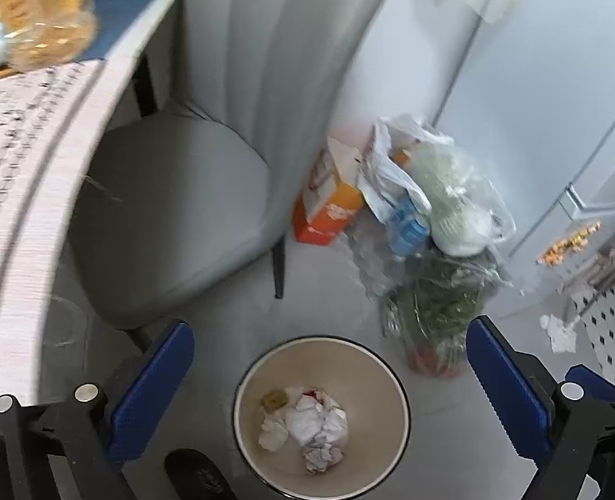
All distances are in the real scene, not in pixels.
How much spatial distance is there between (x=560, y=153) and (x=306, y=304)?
0.764 metres

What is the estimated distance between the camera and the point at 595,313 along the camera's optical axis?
43.44 inches

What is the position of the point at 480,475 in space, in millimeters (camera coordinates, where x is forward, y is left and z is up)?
(747, -485, -671)

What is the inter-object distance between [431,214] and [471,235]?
104 millimetres

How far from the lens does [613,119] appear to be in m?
0.406

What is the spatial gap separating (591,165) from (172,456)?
109.0 cm

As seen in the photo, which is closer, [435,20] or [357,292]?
[435,20]

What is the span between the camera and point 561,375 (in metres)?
0.941

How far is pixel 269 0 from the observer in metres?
0.487

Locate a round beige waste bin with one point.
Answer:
(251,386)

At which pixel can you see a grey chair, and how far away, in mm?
(227,135), 675 mm

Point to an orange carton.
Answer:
[329,196]

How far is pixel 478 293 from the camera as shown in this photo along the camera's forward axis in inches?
28.32

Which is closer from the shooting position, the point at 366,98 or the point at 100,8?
the point at 100,8

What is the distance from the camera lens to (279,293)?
94.7 centimetres

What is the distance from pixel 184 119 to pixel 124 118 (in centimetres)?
20.5

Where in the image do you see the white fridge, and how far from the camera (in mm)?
(580, 62), 439 mm

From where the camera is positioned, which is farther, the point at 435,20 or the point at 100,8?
the point at 435,20

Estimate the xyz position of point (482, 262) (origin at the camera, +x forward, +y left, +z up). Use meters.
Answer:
(0.716, -0.399, -0.035)

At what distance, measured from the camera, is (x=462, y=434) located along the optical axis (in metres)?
0.815

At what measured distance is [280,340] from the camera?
0.908 m
